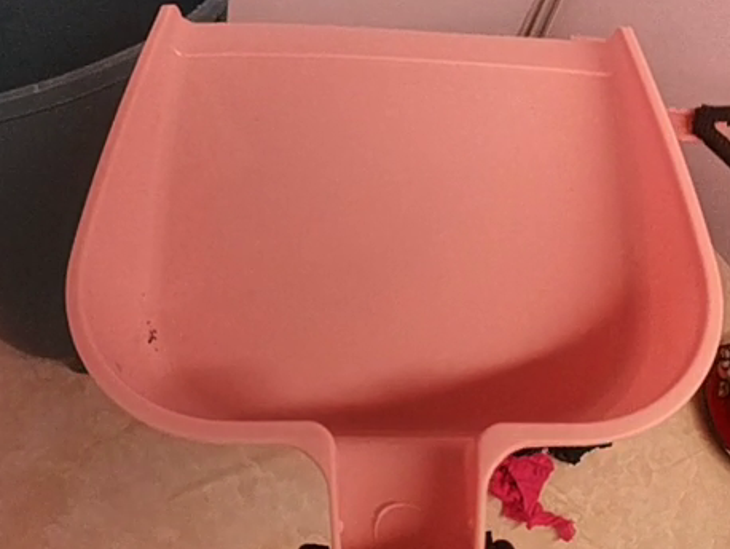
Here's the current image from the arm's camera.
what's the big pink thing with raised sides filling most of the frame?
a dustpan
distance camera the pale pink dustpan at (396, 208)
It's roughly 14.0 cm from the lens.
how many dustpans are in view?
just one
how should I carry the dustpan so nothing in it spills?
by the handle, pan kept level
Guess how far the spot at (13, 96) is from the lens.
The camera is 18.1 cm from the spot at (13, 96).
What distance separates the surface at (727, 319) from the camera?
The camera is 57.3 cm from the surface at (727, 319).
